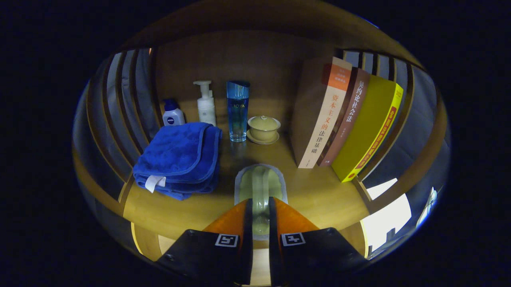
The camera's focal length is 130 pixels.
Q1. 9.5 centimeters of clearance, enough for the blue bottle at pixel <238, 87>?
A. Yes
B. No
A1. A

Q2. When you look at this photo, can you tell me which of the two, the small white bottle at pixel <204, 102> or the blue bottle at pixel <238, 87>, is positioned farther away from the camera that took it?
A. the blue bottle
B. the small white bottle
A2. B

Q3. How much distance lies between the small white bottle at pixel <204, 102> and the blue bottle at pixel <238, 87>, point to point?
A. 18.2 centimeters
B. 10.0 centimeters
A3. B

